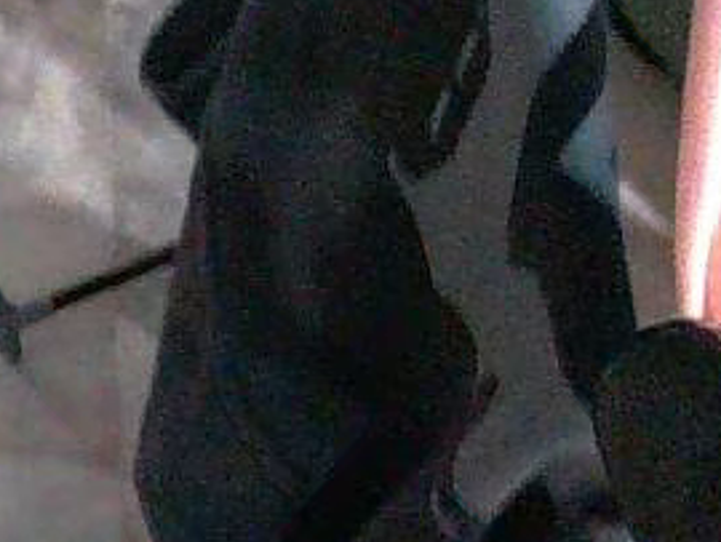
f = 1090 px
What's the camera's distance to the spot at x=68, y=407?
around 84.9 centimeters

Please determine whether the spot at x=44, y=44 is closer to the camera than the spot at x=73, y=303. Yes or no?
no

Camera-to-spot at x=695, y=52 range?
around 57.5 centimeters

